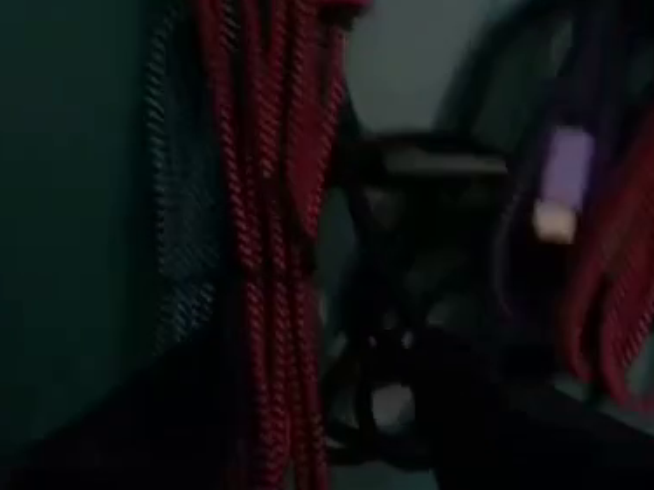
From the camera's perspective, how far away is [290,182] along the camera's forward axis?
10.2 cm

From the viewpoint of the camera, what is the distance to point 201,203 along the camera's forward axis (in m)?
0.11

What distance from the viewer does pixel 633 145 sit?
11.9 centimetres

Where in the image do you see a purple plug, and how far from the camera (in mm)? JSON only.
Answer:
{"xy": [565, 182], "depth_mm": 119}

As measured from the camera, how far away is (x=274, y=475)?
0.10 meters

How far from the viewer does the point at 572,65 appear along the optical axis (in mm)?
121

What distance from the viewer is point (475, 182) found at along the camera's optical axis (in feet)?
0.40

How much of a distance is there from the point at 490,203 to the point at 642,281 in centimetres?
3.3

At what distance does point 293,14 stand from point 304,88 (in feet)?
0.04

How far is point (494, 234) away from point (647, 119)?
3.8cm

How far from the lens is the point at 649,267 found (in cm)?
11.8

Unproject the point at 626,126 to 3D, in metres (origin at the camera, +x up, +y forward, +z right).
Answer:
(0.024, 0.120, 0.061)

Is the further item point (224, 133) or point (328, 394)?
point (328, 394)

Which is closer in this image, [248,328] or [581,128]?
[248,328]

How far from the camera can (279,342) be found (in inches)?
3.91

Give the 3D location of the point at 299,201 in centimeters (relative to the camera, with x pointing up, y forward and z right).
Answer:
(0.8, 10.2, -0.5)

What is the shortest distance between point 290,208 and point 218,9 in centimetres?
3.8
